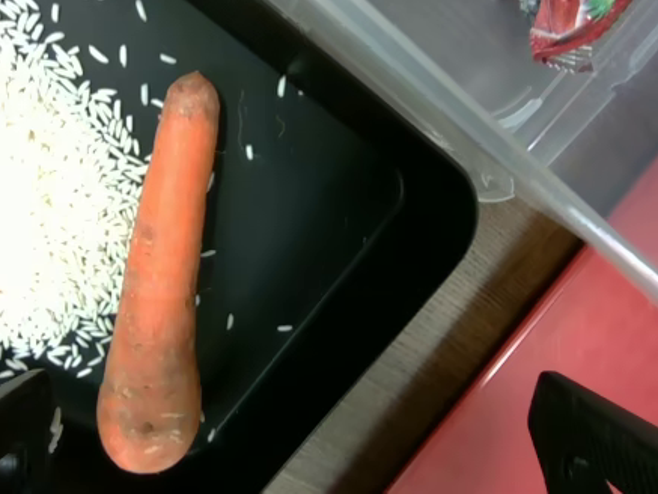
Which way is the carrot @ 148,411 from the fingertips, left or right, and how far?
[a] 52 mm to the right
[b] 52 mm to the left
[b]
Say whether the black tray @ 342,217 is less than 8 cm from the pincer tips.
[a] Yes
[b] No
[b]
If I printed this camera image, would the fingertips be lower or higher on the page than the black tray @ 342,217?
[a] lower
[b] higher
[a]
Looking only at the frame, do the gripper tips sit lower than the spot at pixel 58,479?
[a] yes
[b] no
[b]
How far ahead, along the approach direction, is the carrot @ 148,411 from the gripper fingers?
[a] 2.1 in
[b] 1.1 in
[a]
